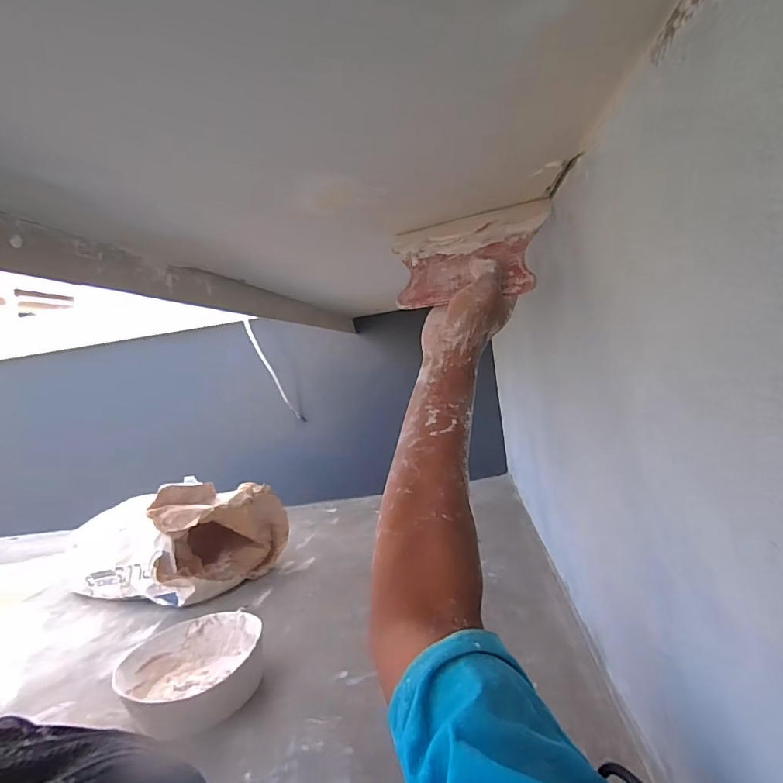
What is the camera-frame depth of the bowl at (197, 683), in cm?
65.8
